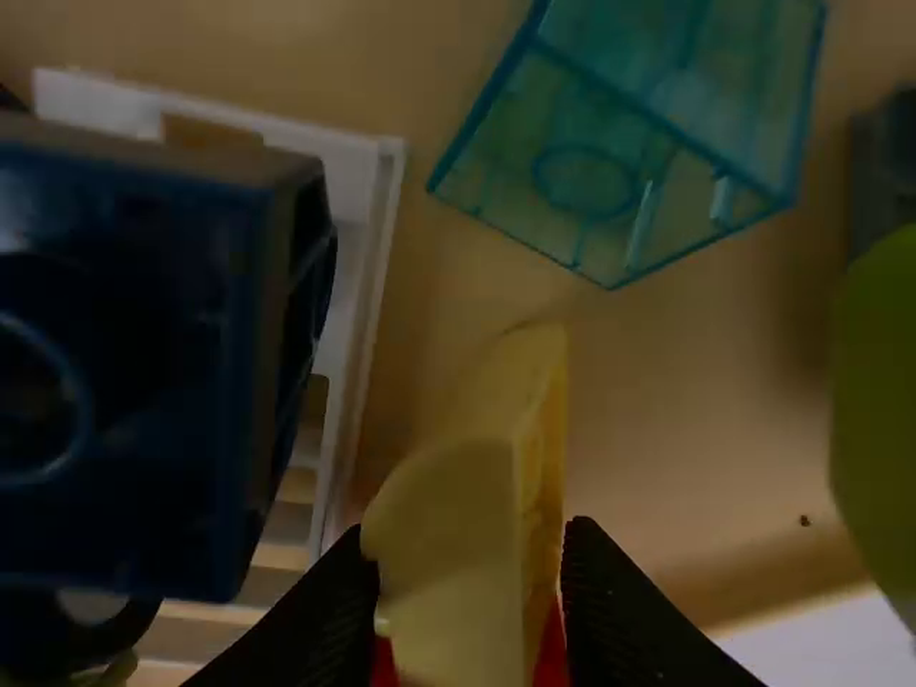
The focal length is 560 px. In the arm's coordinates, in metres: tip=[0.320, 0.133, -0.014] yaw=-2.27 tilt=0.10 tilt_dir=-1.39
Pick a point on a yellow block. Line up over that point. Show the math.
Yellow block: at (458, 550)
Where the gripper would land: (473, 551)
Offset right in the picture ≈ -0.003 m
Offset up in the picture ≈ 0.019 m
Picture right, in the arm's axes = (cos(yaw), sin(yaw)) = (cos(-2.27), sin(-2.27)) = (-0.644, -0.765)
Picture up, in the arm's axes = (-sin(yaw), cos(yaw)) = (0.765, -0.644)
Move = offset right × picture right + offset up × picture up = -0.003 × (-0.644, -0.765) + 0.019 × (0.765, -0.644) = (0.016, -0.010) m
Target = tip + move = (0.320, 0.133) + (0.016, -0.010) = (0.336, 0.123) m
Distance to move = √(0.016² + (-0.010)²) = 0.019 m
Lined up already (within 0.02 m)? 0.019 < 0.02, so yes
